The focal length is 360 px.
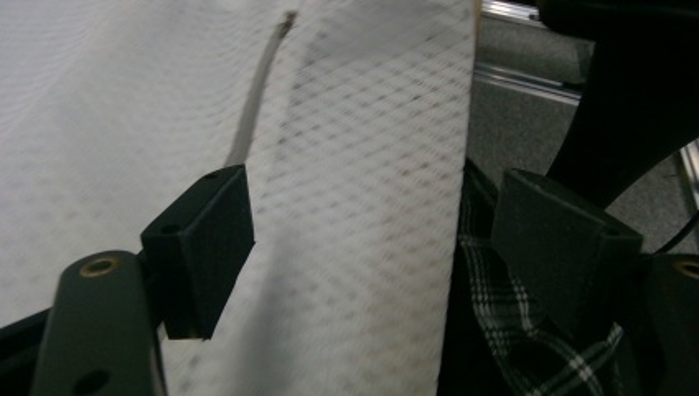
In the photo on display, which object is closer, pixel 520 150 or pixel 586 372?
pixel 586 372

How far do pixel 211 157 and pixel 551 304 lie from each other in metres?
0.137

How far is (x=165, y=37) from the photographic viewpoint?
196 millimetres

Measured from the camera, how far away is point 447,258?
0.470 ft

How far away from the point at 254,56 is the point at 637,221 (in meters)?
1.079

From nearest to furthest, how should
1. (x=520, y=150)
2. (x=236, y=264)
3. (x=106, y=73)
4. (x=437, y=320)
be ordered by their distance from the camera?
(x=236, y=264)
(x=437, y=320)
(x=106, y=73)
(x=520, y=150)

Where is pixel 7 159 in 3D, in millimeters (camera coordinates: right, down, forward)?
(-137, -16, 142)

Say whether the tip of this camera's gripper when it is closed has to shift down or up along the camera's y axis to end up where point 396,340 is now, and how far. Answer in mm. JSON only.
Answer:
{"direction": "down", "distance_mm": 48}

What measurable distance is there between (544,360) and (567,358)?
11 millimetres

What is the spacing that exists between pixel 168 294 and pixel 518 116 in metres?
1.087

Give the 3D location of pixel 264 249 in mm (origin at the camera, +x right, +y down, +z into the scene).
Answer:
(-33, 20, 137)

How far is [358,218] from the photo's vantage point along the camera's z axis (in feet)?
0.485

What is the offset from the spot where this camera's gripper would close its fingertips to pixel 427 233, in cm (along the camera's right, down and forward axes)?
(2.2, 1.2, 3.6)

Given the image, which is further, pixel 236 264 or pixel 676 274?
pixel 236 264

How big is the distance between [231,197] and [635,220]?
1.128 metres

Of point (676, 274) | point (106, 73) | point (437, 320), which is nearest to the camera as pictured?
point (676, 274)

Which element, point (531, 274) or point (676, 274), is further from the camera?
point (531, 274)

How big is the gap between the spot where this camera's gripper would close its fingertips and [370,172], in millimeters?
52

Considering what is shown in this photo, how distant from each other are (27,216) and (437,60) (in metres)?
0.199

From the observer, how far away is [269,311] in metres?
0.125

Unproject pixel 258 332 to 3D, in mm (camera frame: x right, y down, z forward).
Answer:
(-31, 45, 121)

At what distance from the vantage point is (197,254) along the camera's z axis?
0.242 feet

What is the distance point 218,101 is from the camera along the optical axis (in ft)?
0.580

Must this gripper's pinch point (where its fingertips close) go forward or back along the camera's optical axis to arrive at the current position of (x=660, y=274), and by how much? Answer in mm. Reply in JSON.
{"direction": "back", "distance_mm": 43}

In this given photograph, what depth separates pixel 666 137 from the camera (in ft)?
0.813

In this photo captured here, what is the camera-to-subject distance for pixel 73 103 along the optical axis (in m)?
0.162

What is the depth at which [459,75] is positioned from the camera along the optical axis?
0.193 m
